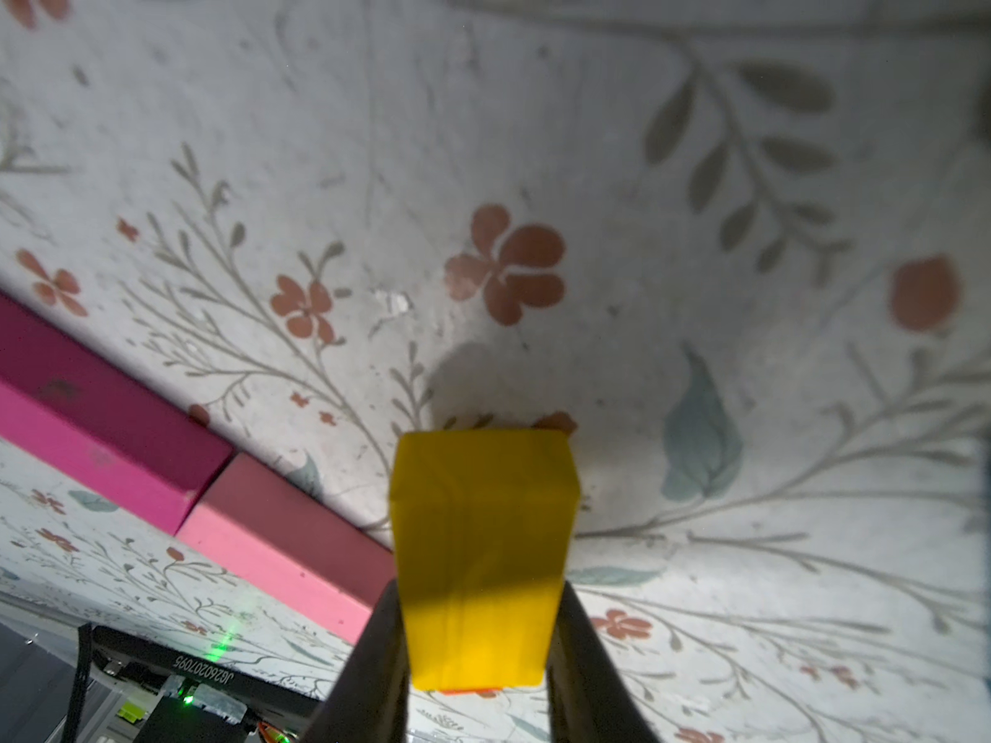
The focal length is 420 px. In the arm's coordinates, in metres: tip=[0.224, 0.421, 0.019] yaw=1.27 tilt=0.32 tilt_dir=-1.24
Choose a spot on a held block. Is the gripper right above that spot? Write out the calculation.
Held block: pixel (480, 548)
Where the gripper would land: (486, 601)
Gap right in the picture ≈ 0.002 m
Gap up in the picture ≈ 0.035 m
Picture right, in the arm's axes = (cos(yaw), sin(yaw)) = (cos(1.27), sin(1.27)) = (0.296, 0.955)
Picture up, in the arm's axes = (-sin(yaw), cos(yaw)) = (-0.955, 0.296)
Move = gap right * picture right + gap up * picture up = 0.002 * (0.296, 0.955) + 0.035 * (-0.955, 0.296) = (-0.033, 0.012) m
Goal = tip + move = (0.224, 0.421) + (-0.033, 0.012) = (0.191, 0.433) m
Length of the move = sqrt((-0.033)^2 + 0.012^2) = 0.035 m
Lined up (within 0.02 m)? 0.035 >= 0.02, so no
